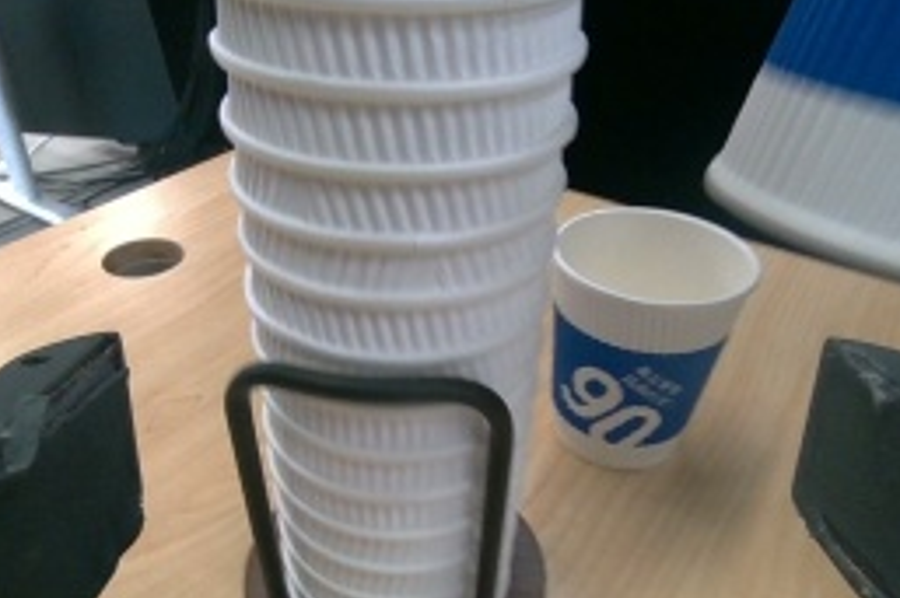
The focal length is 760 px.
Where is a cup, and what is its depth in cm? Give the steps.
Location: (653, 267)
Endpoints: (566, 444), (678, 215)
Span in pixels = √((678 - 566)² + (444 - 215)²) = 255 px
Actual span ≈ 10.9 cm
Depth = focal length × actual span / span in pixels = 760 × 10.9 / 255 = 32.5 cm
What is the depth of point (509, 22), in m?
0.13
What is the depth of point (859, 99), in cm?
12.6
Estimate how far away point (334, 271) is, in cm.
16.0
